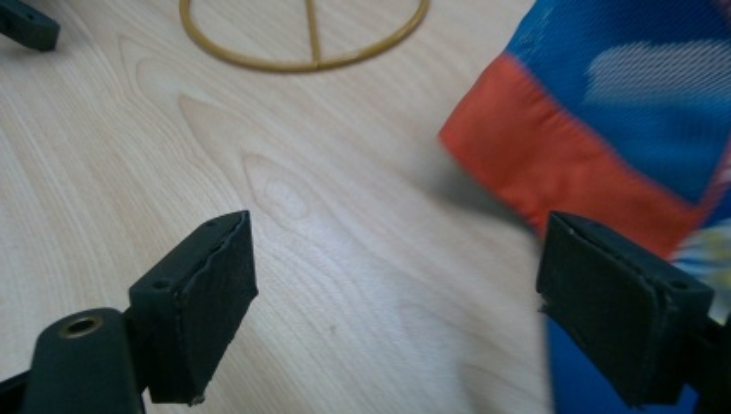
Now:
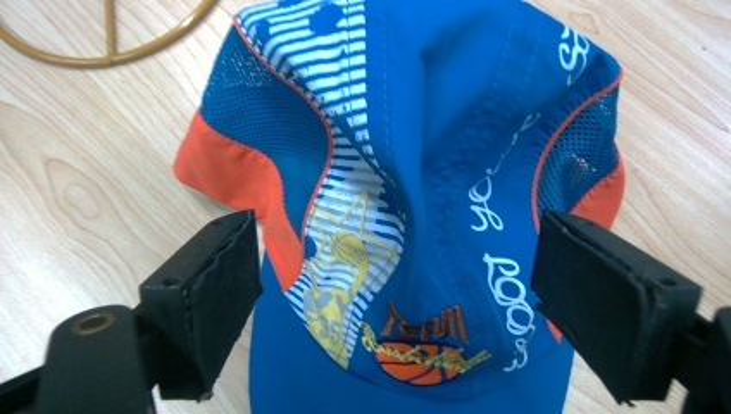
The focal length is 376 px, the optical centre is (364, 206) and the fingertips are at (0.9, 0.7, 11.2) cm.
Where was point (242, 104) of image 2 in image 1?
[600, 26]
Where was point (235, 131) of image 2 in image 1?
[563, 75]
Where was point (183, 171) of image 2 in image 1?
[458, 138]
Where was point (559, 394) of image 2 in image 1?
out of view
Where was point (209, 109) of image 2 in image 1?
[540, 40]
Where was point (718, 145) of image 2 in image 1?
out of view
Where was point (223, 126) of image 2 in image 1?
[548, 67]
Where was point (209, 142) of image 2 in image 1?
[515, 92]
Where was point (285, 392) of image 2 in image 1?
out of view
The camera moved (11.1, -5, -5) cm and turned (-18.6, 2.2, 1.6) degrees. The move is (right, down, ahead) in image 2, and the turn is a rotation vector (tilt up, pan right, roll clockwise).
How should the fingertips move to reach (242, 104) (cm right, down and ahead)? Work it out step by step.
In image 1: (600, 26)
Lens distortion: small
Without the rotation = (600, 26) rotated by (18.6, -2.2, -1.6) degrees = (629, -160)
Parallax in x = 629 − 242 = 387 px
Pixels from centre = 629 − 364 = 265 px
Depth = (focal length × move right − pixels from centre × move ahead) / parallax = (376 × 11.1 − 265 × (-5)) / 387 = (4173.6 − (-1325)) / 387 = 5498.6 / 387 = 14.2 cm
Right of the camera = (x − centre x) × depth / focal length = (242 − 364) × 14.2 / 376 = -4.6 cm
Down from the camera = (y − centre y) × depth / focal length = (104 − 206) × 14.2 / 376 = -3.9 cm
Offset = (right, down, depth) − fingertips = (-4.6, -3.9, 14.2) − (0.9, 0.7, 11.2) = (-5.5, -4.6, 3.0) cm
Would the fingertips close on that exact spot? no
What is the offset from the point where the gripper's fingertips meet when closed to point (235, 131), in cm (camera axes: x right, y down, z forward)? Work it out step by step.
In image 1: (563, 75)
Lens distortion: small
Without the rotation = (563, 75) rotated by (18.6, -2.2, -1.6) degrees = (575, -88)
Parallax in x = 575 − 235 = 340 px
Pixels from centre = 575 − 364 = 211 px
Depth = (focal length × move right − pixels from centre × move ahead) / parallax = (376 × 11.1 − 211 × (-5)) / 340 = (4173.6 − (-1055)) / 340 = 5228.6 / 340 = 15.4 cm
Right of the camera = (x − centre x) × depth / focal length = (235 − 364) × 15.4 / 376 = -5.3 cm
Down from the camera = (y − centre y) × depth / focal length = (131 − 206) × 15.4 / 376 = -3.1 cm
Offset = (right, down, depth) − fingertips = (-5.3, -3.1, 15.4) − (0.9, 0.7, 11.2) = (-6.2, -3.8, 4.2) cm
Would the fingertips close on that exact spot? no
